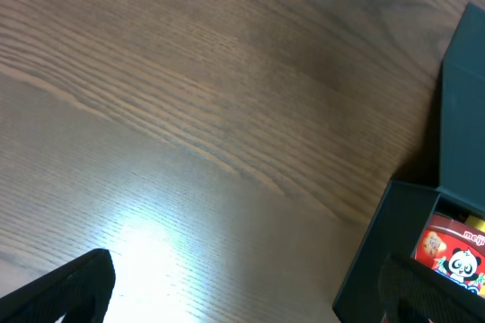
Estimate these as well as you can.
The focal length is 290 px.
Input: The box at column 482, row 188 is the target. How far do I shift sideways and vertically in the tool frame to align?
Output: In the tool frame, pointing the fingers straight at the box at column 482, row 188 calls for a shift of 24.8 cm to the right and 8.5 cm down.
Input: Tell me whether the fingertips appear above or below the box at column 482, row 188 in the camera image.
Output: The fingertips appear below the box at column 482, row 188 in the camera image.
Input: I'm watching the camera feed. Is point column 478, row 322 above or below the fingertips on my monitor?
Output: Point column 478, row 322 appears below the fingertips in the photo.
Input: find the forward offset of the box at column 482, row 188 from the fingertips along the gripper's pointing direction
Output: Along where the gripper points, the separation between its tips and the box at column 482, row 188 is 18.8 cm.
